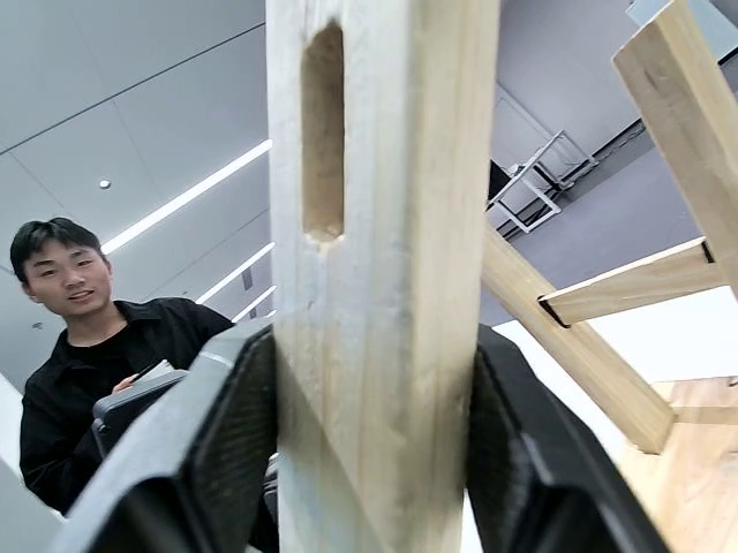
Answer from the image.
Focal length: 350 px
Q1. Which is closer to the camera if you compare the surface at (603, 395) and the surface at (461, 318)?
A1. The surface at (461, 318) is nearer.

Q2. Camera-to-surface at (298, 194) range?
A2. 2.7 inches from the camera.

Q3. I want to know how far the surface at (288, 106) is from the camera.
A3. 2.7 inches from the camera.

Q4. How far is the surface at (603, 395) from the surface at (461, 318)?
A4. My estimate is 9.8 inches.

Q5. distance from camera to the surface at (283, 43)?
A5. It's about 2.7 inches away.

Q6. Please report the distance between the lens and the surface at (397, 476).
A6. The surface at (397, 476) sits about 2.5 inches away.

